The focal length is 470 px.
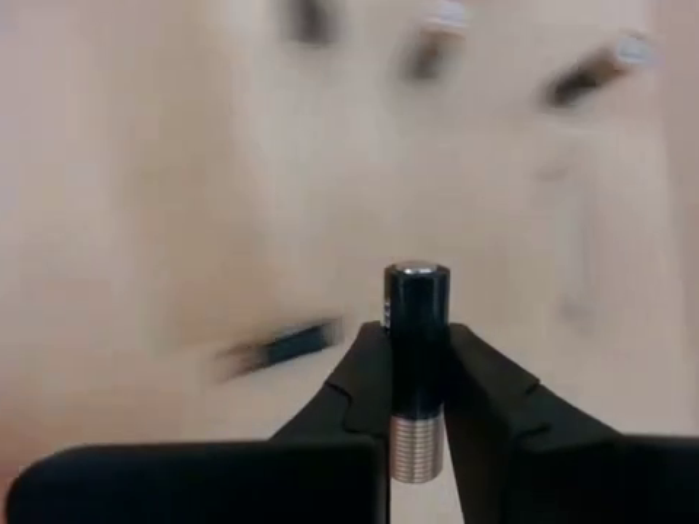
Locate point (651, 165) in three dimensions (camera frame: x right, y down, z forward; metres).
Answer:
(0.109, -0.035, 0.163)

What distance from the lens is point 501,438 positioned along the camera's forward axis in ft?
0.21

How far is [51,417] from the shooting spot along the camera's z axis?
0.18m

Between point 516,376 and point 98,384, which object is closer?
point 516,376

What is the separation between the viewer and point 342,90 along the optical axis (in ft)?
0.54

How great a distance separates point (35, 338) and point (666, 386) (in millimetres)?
234

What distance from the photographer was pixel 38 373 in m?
0.18

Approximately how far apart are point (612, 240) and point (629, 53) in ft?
0.22

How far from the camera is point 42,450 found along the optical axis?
0.593 ft

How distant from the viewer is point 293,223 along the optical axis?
171 mm

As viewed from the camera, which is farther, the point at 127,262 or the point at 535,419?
the point at 127,262

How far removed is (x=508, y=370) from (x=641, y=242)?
11.8 centimetres

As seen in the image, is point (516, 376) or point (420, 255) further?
point (420, 255)

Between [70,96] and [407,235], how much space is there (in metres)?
0.13

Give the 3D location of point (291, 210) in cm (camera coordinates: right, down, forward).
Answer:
(-2.0, -1.8, 17.0)

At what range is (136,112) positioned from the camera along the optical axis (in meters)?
0.17

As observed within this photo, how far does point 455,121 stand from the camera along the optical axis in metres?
0.17
